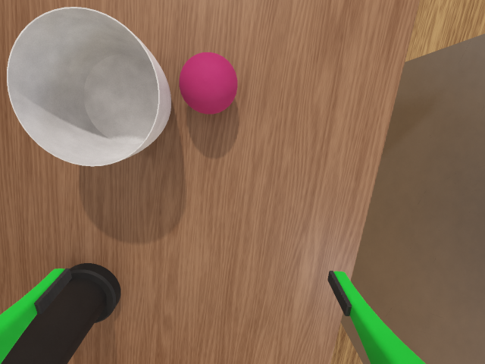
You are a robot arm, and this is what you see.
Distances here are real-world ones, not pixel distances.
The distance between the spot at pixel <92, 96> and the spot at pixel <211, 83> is 6.5 inches.
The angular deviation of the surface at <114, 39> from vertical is 9 deg.
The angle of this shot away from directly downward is 13 deg.
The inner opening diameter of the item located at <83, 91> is 5.3 inches.
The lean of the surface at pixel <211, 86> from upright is 74 deg.
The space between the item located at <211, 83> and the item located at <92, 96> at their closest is 0.4 inches.
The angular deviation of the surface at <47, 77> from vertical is 7 deg.
